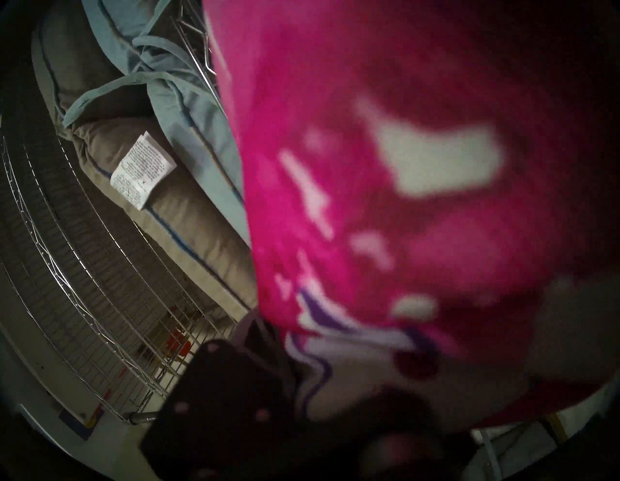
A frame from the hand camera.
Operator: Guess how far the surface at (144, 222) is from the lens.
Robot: about 29.2 centimeters
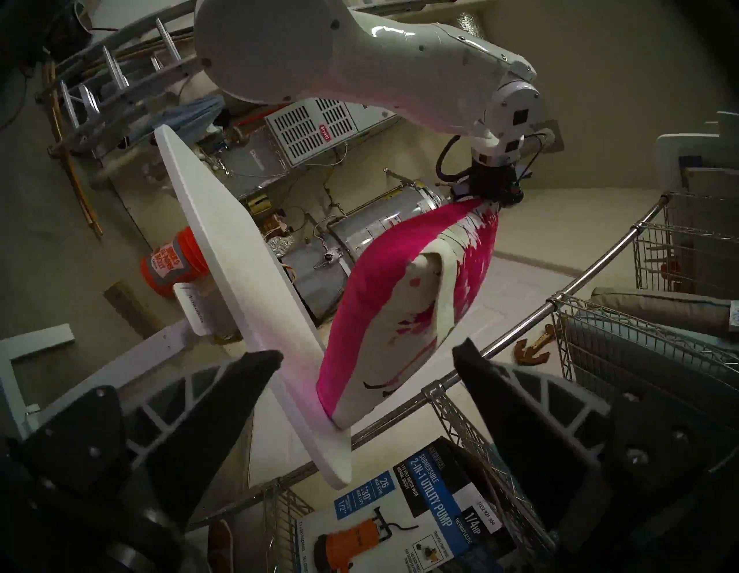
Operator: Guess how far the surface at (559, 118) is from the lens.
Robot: about 202.1 centimeters
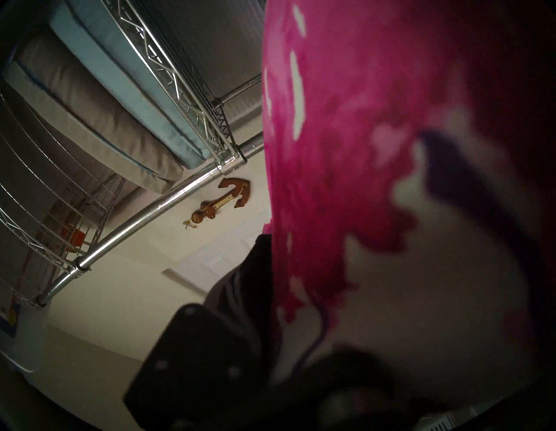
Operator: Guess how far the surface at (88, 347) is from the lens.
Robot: about 129.4 centimeters
